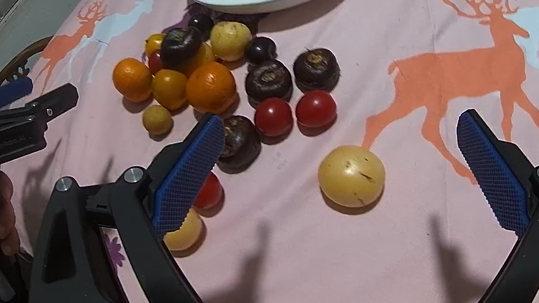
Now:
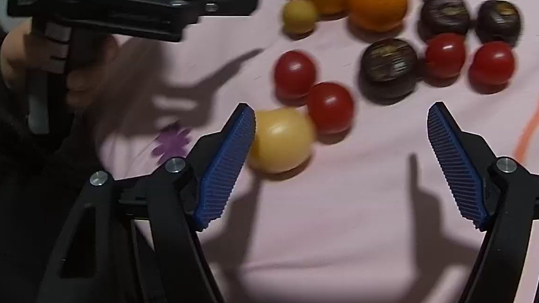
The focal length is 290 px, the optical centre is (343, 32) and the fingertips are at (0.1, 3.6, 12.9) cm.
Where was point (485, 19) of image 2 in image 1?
[301, 73]
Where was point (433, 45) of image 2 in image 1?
[258, 113]
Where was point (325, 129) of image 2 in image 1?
[203, 206]
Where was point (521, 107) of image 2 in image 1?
[350, 138]
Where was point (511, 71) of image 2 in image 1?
[333, 110]
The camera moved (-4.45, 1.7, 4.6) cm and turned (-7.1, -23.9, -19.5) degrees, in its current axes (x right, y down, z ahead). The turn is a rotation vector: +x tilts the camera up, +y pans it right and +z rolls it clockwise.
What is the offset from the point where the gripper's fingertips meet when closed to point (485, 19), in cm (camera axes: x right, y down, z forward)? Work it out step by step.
In image 1: (301, 73)
Lens distortion: too large to triangulate
Depth by eye ≈ 19.2 cm
Right of the camera ≈ 10.3 cm
Down from the camera ≈ -0.9 cm
Offset = (right, down, depth) − fingertips = (10.3, -0.9, 19.2) − (0.1, 3.6, 12.9) = (10.2, -4.5, 6.3) cm
Would the fingertips close on that exact spot? no
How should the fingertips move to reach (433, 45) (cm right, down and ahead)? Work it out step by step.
In image 1: (258, 113)
Lens distortion: too large to triangulate
Depth by eye ≈ 17.7 cm
Right of the camera ≈ 5.7 cm
Down from the camera ≈ 0.8 cm
Offset = (right, down, depth) − fingertips = (5.7, 0.8, 17.7) − (0.1, 3.6, 12.9) = (5.6, -2.8, 4.8) cm
Would the fingertips close on that exact spot? no
